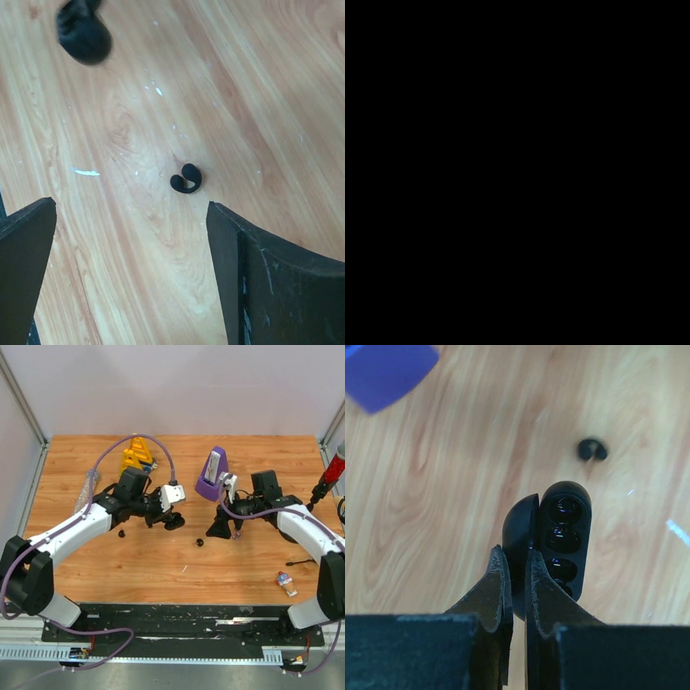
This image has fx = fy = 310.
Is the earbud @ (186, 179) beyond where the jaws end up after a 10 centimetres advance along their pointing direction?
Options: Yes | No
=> No
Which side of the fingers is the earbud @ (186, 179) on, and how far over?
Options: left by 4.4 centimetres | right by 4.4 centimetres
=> right by 4.4 centimetres
